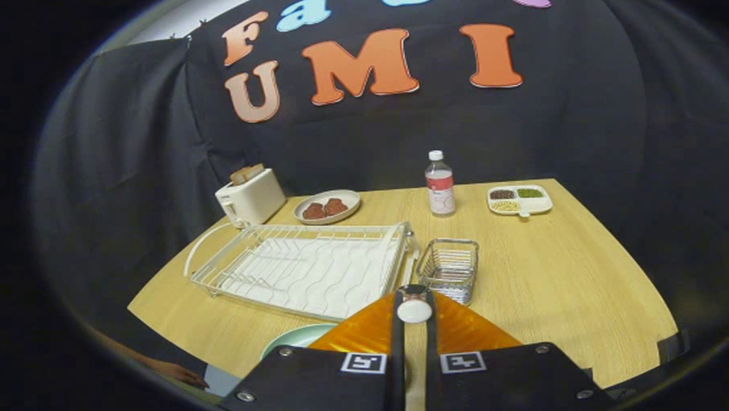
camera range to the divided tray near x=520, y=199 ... 55.3 centimeters
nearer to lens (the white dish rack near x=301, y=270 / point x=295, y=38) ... The white dish rack near x=301, y=270
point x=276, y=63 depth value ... 75.7 centimeters
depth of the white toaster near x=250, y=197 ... 71.2 centimeters
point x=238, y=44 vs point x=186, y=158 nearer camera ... Point x=238, y=44
